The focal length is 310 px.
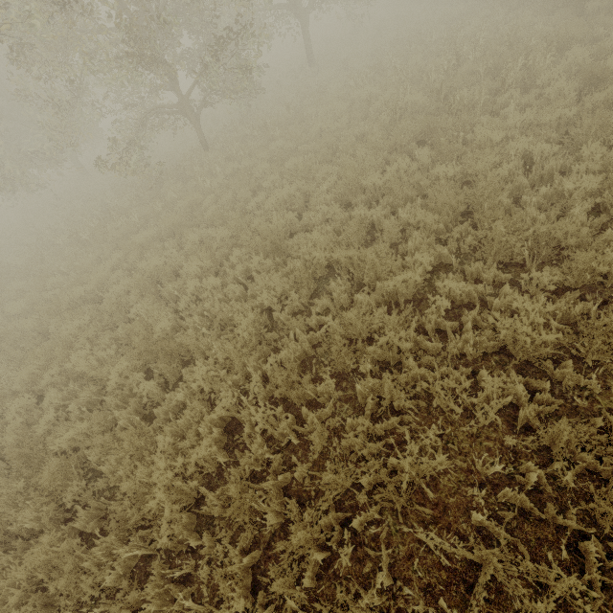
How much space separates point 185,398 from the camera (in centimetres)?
492

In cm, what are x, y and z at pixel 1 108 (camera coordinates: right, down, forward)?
(-1497, -970, 1504)

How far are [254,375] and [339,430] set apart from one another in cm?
133

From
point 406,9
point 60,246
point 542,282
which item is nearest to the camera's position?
point 542,282

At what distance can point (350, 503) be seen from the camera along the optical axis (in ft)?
11.1

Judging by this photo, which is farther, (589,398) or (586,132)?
(586,132)

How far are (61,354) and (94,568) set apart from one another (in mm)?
4369

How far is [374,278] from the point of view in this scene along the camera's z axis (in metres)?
5.12

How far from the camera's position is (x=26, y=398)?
5.96 metres

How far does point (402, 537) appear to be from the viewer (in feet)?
10.0

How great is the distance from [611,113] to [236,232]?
812 cm

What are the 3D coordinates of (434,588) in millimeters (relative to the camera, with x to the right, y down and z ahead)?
(1146, 2529, 2748)

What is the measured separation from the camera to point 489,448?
3.27 meters

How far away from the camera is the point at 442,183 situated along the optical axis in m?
5.74

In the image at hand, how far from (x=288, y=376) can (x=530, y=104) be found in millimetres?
8262

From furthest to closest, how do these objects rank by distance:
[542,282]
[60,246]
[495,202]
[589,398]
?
[60,246] > [495,202] > [542,282] > [589,398]

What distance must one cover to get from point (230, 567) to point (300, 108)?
1471 centimetres

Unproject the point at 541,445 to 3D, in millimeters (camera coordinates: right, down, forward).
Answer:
(2406, 1426, 3137)

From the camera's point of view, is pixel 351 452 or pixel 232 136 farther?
pixel 232 136

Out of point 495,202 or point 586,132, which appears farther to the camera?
point 586,132

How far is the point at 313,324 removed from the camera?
497 cm

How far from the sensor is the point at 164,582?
3412 millimetres

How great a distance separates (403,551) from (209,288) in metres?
5.21
